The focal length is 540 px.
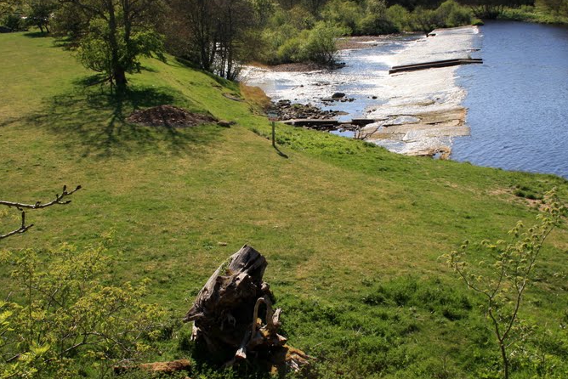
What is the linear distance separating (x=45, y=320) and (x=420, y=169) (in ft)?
63.2

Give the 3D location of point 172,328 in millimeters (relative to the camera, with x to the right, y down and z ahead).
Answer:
(-2286, 2840, 11108)

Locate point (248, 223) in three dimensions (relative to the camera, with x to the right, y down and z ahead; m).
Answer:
(-1.07, 1.04, 16.50)

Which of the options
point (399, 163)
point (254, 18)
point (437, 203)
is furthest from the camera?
point (254, 18)

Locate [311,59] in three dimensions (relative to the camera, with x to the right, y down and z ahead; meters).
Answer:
(3.00, -14.16, 58.79)

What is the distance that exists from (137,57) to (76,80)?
4.17 m

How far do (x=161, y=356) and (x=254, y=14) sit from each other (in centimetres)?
4435

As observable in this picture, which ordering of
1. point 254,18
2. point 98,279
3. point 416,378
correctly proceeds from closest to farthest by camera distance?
point 416,378
point 98,279
point 254,18

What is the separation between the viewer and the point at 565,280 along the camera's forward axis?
14.1 m

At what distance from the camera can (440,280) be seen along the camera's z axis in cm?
1342

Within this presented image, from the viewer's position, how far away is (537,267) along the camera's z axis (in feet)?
47.9

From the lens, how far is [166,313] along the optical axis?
11449mm

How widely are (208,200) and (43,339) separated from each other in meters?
11.3

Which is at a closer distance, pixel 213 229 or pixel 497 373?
pixel 497 373

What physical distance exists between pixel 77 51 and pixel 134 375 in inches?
1093

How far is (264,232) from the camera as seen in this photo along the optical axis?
15.9 meters

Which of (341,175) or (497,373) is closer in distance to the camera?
(497,373)

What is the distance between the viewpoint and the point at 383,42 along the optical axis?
7363 cm

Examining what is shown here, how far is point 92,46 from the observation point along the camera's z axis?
30.3 metres

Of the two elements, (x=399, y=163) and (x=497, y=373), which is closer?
(x=497, y=373)

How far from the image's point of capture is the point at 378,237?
52.8ft

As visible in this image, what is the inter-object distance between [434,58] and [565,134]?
27810 millimetres

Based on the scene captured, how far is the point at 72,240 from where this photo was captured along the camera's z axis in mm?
14694
